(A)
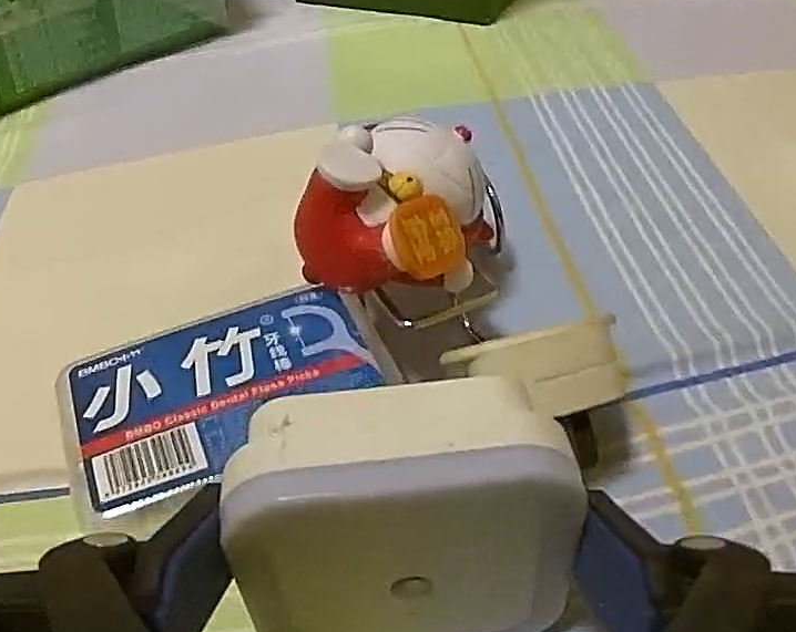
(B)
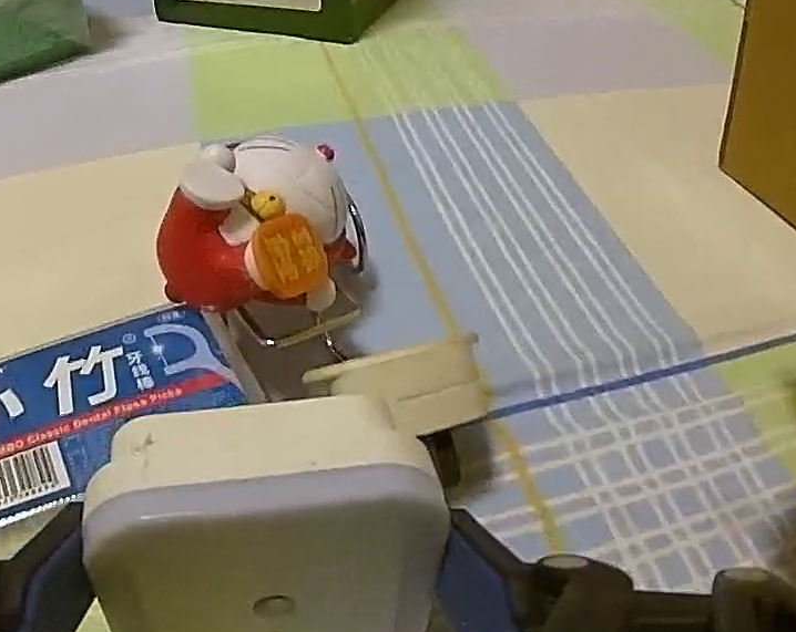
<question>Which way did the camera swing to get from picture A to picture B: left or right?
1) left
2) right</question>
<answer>2</answer>
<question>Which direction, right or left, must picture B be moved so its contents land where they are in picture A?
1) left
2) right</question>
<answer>2</answer>
